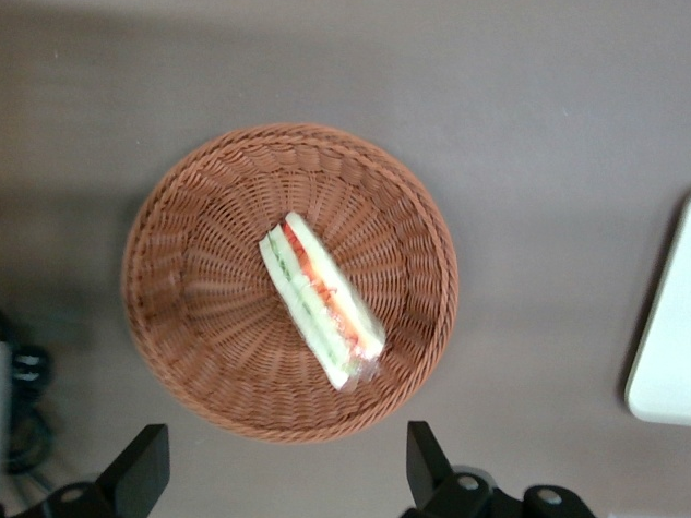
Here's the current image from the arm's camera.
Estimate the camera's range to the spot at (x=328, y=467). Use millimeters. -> 471 mm
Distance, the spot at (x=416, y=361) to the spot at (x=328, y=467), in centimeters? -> 18.0 cm
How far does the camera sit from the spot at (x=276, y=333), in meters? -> 0.419 m
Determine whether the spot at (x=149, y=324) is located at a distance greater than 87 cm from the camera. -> no
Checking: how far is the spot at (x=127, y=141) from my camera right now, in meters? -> 0.387 m
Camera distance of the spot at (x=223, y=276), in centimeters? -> 40.5 cm
